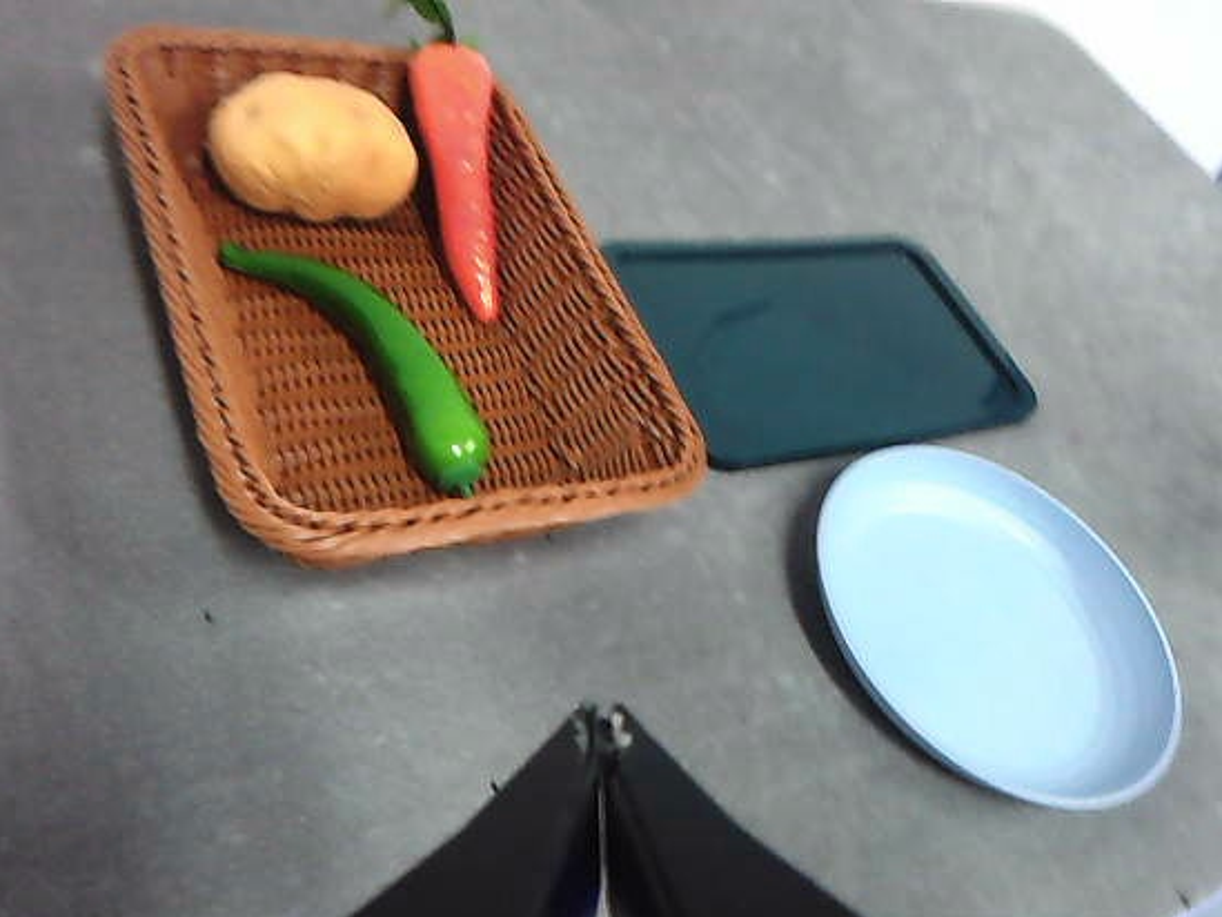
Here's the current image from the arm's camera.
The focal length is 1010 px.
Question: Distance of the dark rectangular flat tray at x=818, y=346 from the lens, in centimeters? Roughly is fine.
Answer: 60 centimeters

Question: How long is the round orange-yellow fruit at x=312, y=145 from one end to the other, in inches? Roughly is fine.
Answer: 4 inches

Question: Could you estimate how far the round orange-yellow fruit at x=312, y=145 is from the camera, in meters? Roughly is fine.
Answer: 0.45 meters

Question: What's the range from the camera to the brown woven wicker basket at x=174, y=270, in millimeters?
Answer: 379 millimeters

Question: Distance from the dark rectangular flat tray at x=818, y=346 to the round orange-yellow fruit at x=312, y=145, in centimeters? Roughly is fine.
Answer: 30 centimeters

